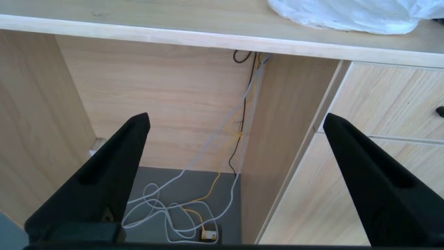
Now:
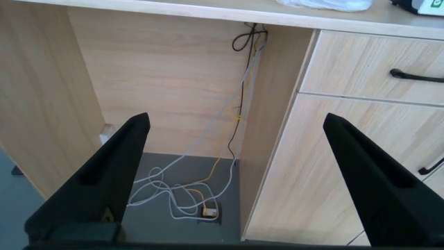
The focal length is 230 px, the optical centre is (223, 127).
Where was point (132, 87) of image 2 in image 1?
[124, 100]
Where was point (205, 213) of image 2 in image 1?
[203, 236]
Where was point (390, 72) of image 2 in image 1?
[437, 110]
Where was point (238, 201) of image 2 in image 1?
[239, 223]
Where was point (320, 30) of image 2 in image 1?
[349, 62]
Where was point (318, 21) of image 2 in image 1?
[347, 51]
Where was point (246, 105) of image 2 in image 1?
[249, 120]
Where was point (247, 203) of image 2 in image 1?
[249, 230]
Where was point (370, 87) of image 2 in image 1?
[407, 126]
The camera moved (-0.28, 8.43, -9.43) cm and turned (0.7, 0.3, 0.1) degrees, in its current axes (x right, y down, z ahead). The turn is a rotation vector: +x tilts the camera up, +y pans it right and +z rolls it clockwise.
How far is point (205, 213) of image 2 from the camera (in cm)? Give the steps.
Same point in image 1: (203, 236)
Lens distortion: small
Without the rotation = (203, 236) rotated by (-0.7, -0.3, -0.1) degrees = (202, 240)
Shift in y = 240 - 213 = 27 px
Pixels from centre = 240 - 127 = 113 px
Depth = (focal length * move down - pixels from centre * move ahead) / shift = (230 * 8.43 - 113 * (-9.43)) / 27 = (1938.9 - (-1065.59)) / 27 = 3004.49 / 27 = 111.3 cm
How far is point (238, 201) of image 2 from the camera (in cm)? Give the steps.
Same point in image 1: (239, 223)
Lens distortion: small
Without the rotation = (239, 223) rotated by (-0.7, -0.3, -0.1) degrees = (238, 226)
Shift in y = 226 - 201 = 25 px
Pixels from centre = 226 - 127 = 99 px
Depth = (focal length * move down - pixels from centre * move ahead) / shift = (230 * 8.43 - 99 * (-9.43)) / 25 = (1938.9 - (-933.57)) / 25 = 2872.47 / 25 = 114.9 cm
